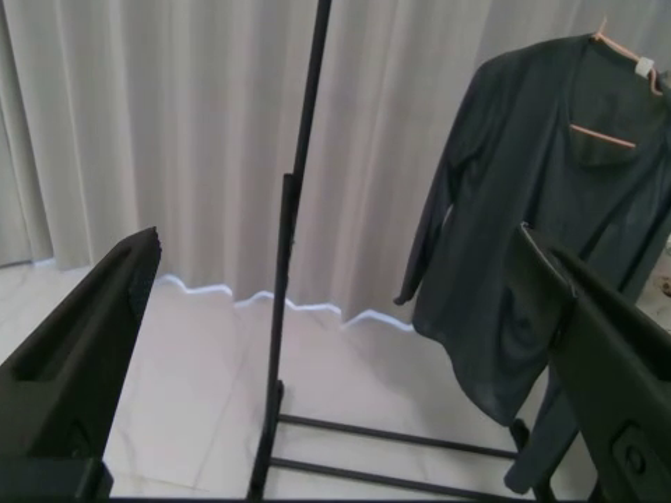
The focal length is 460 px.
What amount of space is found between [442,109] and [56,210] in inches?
53.01

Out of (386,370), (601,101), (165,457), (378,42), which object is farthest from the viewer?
(386,370)

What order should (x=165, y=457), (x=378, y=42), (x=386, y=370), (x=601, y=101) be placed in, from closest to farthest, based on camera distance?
1. (x=601, y=101)
2. (x=165, y=457)
3. (x=378, y=42)
4. (x=386, y=370)

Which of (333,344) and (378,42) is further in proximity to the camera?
(333,344)

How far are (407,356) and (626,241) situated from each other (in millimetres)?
957

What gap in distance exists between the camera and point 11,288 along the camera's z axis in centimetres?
151.3

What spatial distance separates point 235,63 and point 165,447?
1091 millimetres

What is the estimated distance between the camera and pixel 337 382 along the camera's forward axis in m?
1.425

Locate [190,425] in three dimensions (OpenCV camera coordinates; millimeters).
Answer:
(-392, 473, 1190)

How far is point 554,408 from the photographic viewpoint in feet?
2.875

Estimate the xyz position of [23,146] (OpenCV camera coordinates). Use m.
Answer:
(-1.052, -0.357, 1.428)

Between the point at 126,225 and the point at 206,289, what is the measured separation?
1.231 ft

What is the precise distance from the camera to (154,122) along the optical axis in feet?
4.609

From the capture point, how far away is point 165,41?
129.8 cm

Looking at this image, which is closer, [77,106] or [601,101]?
[601,101]

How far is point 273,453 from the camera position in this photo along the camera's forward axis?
1.160m

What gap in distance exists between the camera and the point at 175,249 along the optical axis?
1.659m

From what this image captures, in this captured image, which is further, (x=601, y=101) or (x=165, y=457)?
(x=165, y=457)

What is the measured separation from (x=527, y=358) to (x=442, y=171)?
0.417m

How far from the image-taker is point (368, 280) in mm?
1665

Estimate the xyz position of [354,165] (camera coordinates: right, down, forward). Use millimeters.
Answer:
(59, -276, 1474)

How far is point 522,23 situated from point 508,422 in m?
1.021

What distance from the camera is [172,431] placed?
3.812 feet
